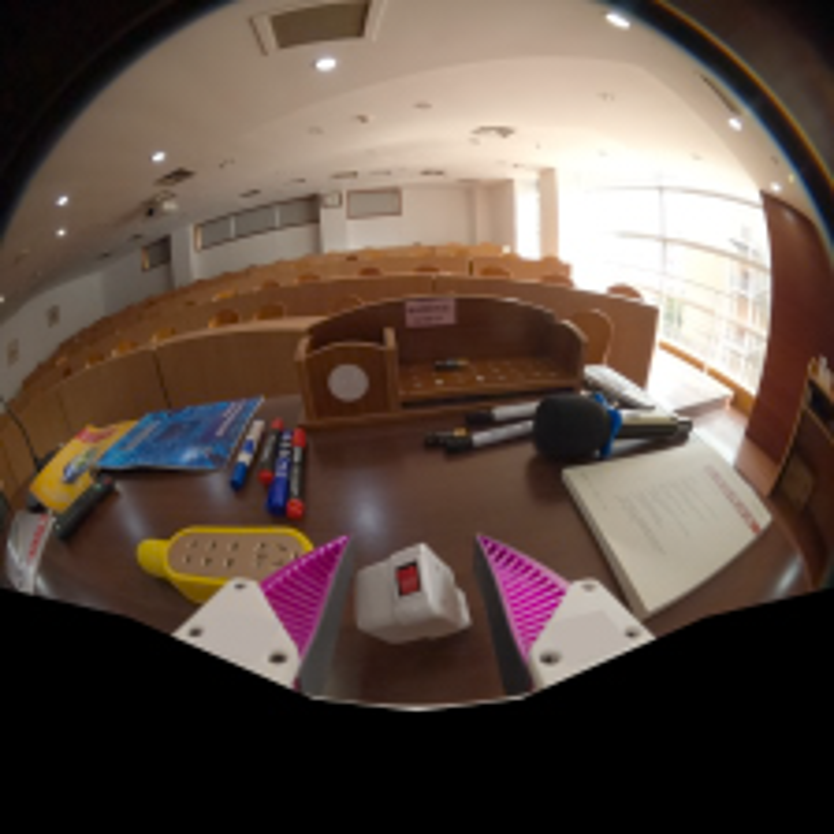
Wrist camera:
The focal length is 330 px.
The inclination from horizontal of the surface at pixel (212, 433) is 2 deg.
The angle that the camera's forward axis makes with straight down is 61 deg.
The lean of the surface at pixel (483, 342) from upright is 3 deg.
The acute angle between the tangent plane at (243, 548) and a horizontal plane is 3 deg.
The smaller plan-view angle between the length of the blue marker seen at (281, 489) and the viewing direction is 13 deg.
